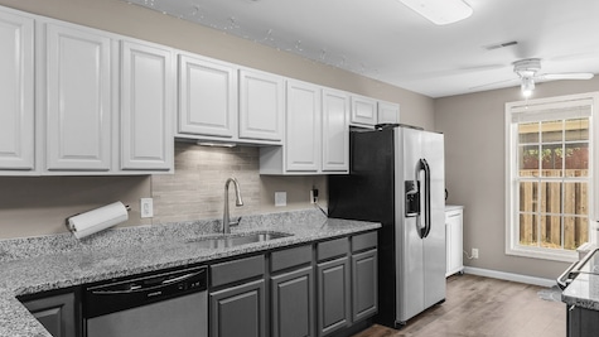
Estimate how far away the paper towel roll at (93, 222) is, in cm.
236.9
